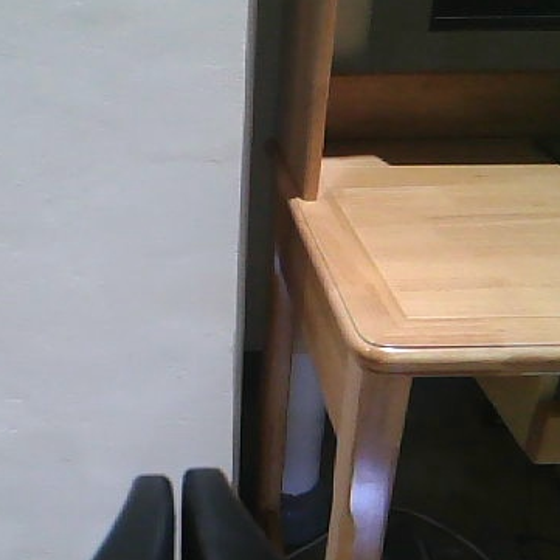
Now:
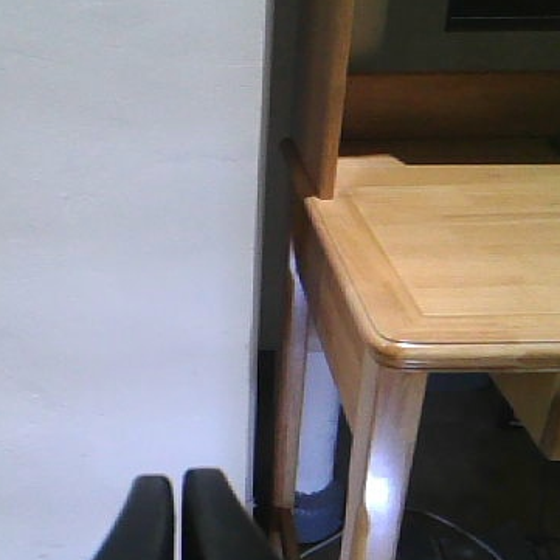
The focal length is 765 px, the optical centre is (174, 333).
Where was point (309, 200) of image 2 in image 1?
[293, 202]
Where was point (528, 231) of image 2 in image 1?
[512, 233]
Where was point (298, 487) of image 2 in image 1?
[284, 489]
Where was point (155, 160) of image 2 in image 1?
[137, 161]
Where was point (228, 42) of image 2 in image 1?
[210, 42]
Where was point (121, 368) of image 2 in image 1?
[104, 372]
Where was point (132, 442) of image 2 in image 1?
[116, 447]
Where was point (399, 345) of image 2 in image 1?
[383, 349]
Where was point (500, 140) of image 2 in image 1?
[483, 140]
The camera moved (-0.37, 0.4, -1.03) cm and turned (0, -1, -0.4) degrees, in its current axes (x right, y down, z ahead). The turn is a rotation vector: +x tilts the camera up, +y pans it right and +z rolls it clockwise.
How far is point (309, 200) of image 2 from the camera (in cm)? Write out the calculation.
In image 1: (293, 202)
Lens distortion: small
With the camera's turn undone = (293, 202) rotated by (0, 1, 0.4) degrees = (308, 203)
Parallax in y = 203 - 200 = 3 px, too small to triangulate
Depth ~ 81.4 cm
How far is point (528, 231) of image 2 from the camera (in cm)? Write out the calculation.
In image 1: (512, 233)
Lens distortion: small
With the camera's turn undone = (512, 233) rotated by (0, 1, 0.4) degrees = (529, 235)
Parallax in y = 235 - 231 = 4 px, too small to triangulate
Depth ~ 71.6 cm
